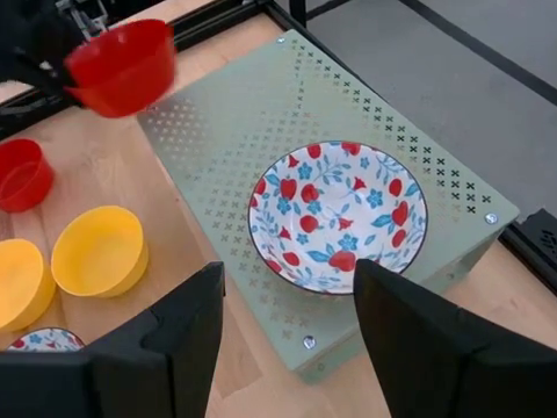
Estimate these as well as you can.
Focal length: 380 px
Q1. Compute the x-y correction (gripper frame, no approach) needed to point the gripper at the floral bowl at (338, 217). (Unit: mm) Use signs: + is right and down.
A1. [62, 56]

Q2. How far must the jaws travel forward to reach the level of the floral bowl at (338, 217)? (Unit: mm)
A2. 189

